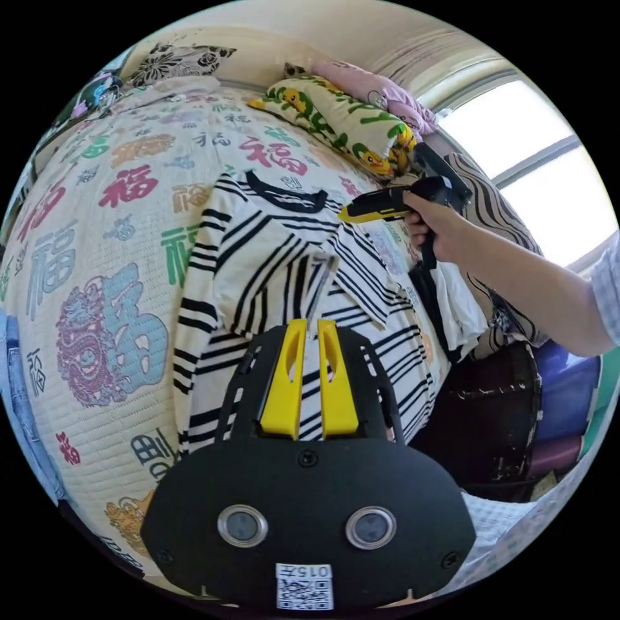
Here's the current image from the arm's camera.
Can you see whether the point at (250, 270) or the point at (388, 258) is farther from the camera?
point at (388, 258)
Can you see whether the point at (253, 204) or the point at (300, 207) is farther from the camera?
point at (300, 207)
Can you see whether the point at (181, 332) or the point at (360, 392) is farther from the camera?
point at (181, 332)
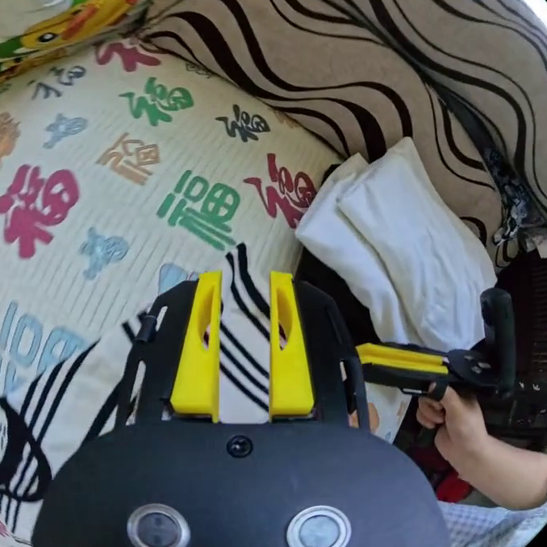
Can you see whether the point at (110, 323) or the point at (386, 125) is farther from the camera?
point at (386, 125)
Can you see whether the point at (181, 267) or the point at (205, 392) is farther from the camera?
point at (181, 267)
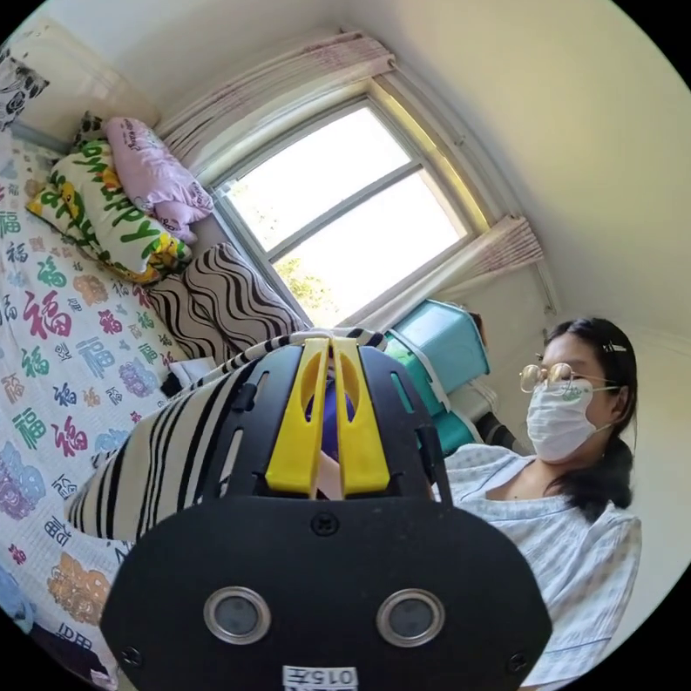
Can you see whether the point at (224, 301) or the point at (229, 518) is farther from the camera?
point at (224, 301)
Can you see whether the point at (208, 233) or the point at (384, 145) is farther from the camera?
point at (384, 145)
